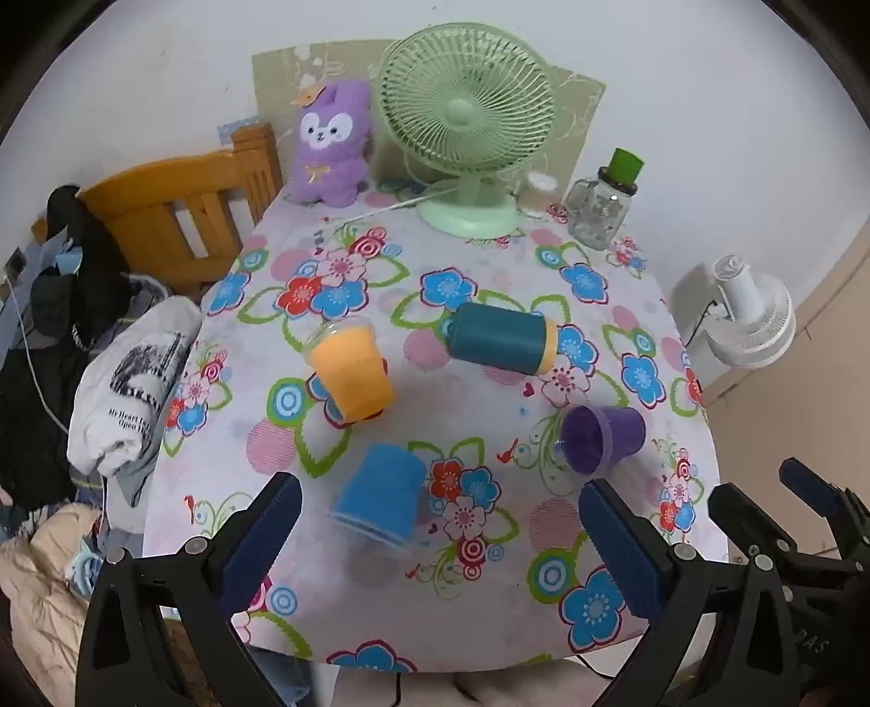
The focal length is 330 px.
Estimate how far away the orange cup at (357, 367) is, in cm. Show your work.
Physical span ~ 6.1 cm
Opposite edges: (320, 380), (382, 360)
Apparent span = sqrt((382 - 320)**2 + (380 - 360)**2) = 65 px
Distance = focal length * physical span / apparent span = 330 * 6.1 / 65 = 31.0 cm
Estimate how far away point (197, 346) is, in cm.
34.5
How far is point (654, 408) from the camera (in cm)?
37.4
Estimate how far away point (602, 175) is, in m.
0.414
